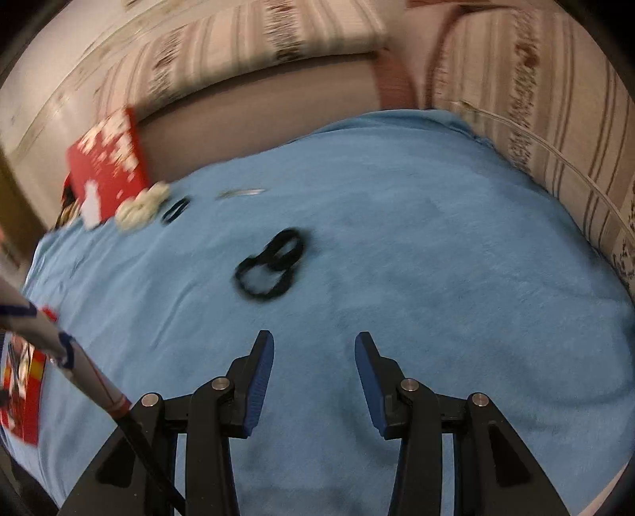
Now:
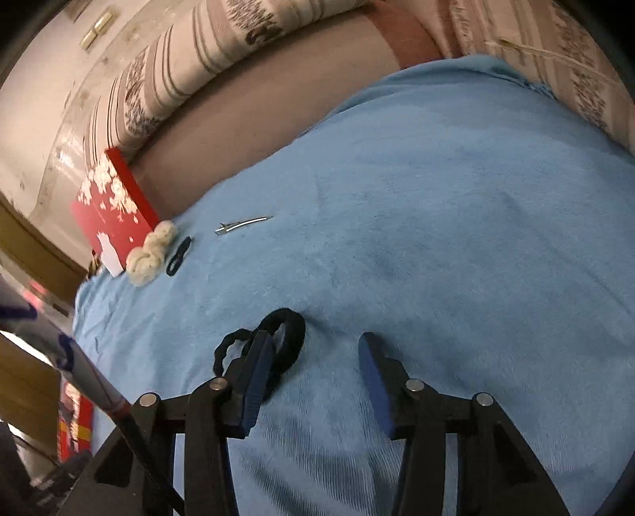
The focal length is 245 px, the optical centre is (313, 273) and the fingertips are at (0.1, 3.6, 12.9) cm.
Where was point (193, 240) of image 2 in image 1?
[191, 200]
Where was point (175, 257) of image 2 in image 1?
[172, 211]
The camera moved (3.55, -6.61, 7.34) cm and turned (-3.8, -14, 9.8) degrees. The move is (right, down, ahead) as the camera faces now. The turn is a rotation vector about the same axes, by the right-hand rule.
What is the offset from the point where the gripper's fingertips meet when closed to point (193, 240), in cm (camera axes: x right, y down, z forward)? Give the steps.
In image 1: (191, 200)
Lens distortion: too large to triangulate
Estimated depth: about 30.9 cm
Right of the camera: about -16.8 cm
Down from the camera: about -4.7 cm
From the fingertips = (right, down, depth) - fingertips = (-16.8, -4.7, 30.9) - (0.1, 3.6, 12.9) = (-16.9, -8.3, 18.0) cm
Between the fingers? no
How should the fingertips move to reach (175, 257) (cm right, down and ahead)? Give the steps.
In image 1: (172, 211)
Lens distortion: too large to triangulate
Estimated depth: about 30.4 cm
Right of the camera: about -19.4 cm
Down from the camera: about -2.3 cm
From the fingertips = (right, down, depth) - fingertips = (-19.4, -2.3, 30.4) - (0.1, 3.6, 12.9) = (-19.5, -5.9, 17.5) cm
Between the fingers? no
